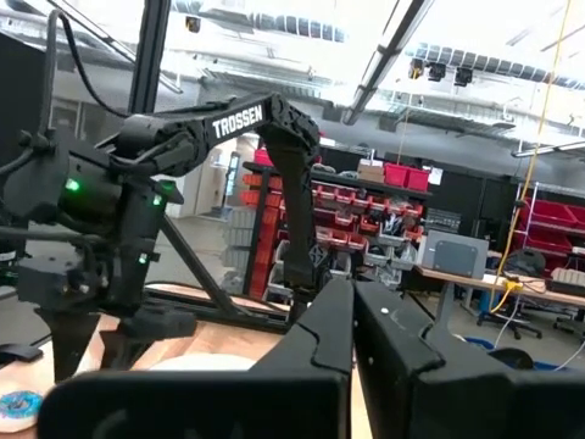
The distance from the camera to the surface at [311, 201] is 67.4 cm.
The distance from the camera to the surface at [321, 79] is 457.5 cm.
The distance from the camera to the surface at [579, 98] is 396.6 cm.
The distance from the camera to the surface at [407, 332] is 7.0 cm.
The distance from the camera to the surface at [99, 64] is 458.2 cm.
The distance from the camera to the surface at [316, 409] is 3.5 cm.
